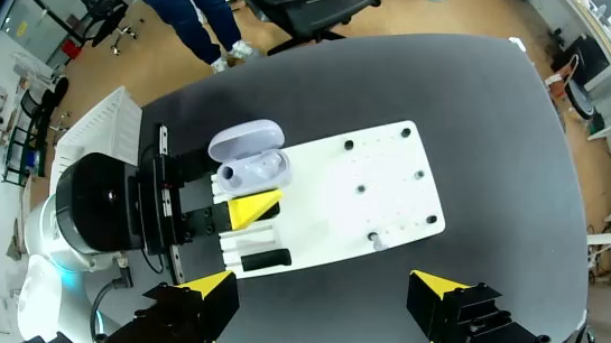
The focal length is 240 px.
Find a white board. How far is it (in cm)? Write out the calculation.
Position in the image: (327, 218)
Endpoints: (311, 141), (338, 260)
Apparent size = √((338 − 311)² + (260 − 141)²) = 122 px
True size ≈ 15.9 cm
Depth = focal length × true size / apparent size = 240 × 15.9 / 122 = 31.3 cm
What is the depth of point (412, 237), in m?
0.287
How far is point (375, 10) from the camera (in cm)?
123.3
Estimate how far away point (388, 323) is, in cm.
27.6
